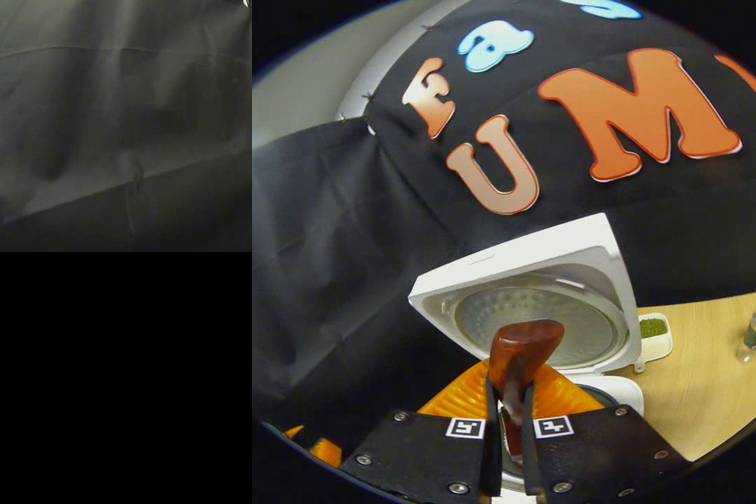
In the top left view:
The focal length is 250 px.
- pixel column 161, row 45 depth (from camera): 0.74 meters.
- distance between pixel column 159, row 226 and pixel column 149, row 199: 0.09 meters.
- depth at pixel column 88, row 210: 0.56 meters.
